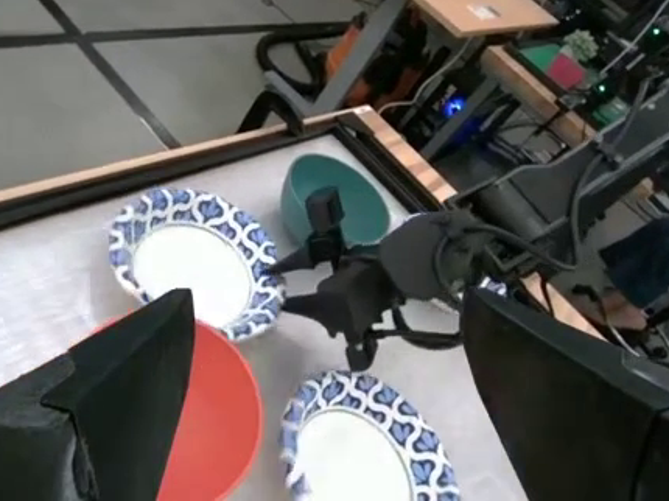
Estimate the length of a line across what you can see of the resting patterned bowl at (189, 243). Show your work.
True size ~ 20.0 cm
Edge pixels: (112, 222), (283, 292)
Size in pixels = sqrt((283 - 112)**2 + (292 - 222)**2) = 185 px
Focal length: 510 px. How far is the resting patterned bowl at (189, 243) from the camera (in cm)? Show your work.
Distance = focal length * true size / size in pixels = 510 * 20.0 / 185 = 55.1 cm
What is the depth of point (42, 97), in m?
1.806
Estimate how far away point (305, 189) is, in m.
0.717
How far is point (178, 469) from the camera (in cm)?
39.4
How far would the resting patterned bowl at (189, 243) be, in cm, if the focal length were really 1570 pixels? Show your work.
Distance = focal length * true size / size in pixels = 1570 * 20.0 / 185 = 169.7 cm
